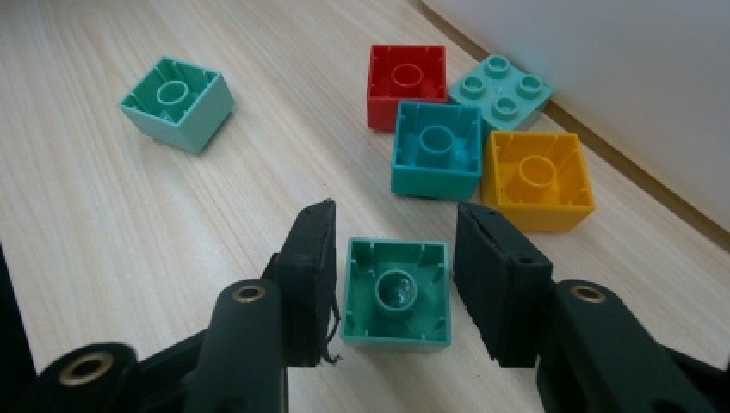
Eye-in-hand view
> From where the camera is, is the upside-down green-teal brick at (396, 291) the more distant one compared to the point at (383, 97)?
No
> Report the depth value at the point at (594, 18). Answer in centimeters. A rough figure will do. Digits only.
12
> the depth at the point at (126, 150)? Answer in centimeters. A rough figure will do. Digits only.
17
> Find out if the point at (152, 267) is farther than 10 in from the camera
No
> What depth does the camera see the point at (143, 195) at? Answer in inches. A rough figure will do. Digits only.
6
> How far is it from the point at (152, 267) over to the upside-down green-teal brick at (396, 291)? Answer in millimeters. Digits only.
100
